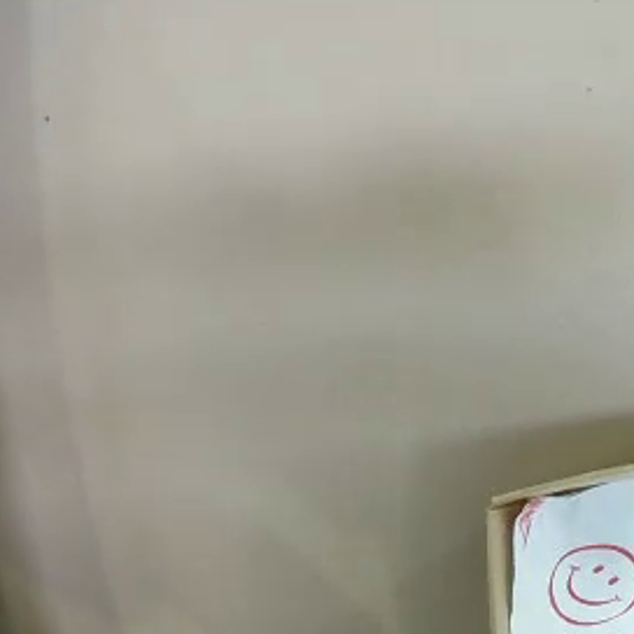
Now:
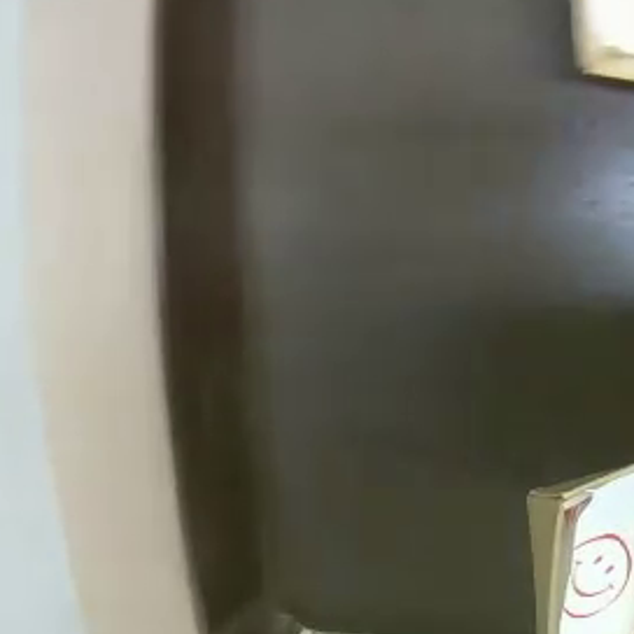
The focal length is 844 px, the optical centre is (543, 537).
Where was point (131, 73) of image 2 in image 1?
out of view
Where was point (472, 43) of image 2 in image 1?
out of view
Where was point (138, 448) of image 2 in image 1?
out of view
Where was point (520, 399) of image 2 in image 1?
out of view
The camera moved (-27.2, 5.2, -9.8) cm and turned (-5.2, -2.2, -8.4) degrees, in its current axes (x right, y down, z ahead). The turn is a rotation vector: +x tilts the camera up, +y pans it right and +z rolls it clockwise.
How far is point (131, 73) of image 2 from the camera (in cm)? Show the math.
Same point in image 1: out of view, so can't triangulate
Depth ≈ 23.0 cm
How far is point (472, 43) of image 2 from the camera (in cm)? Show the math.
Same point in image 1: out of view, so can't triangulate
Depth ≈ 22.8 cm
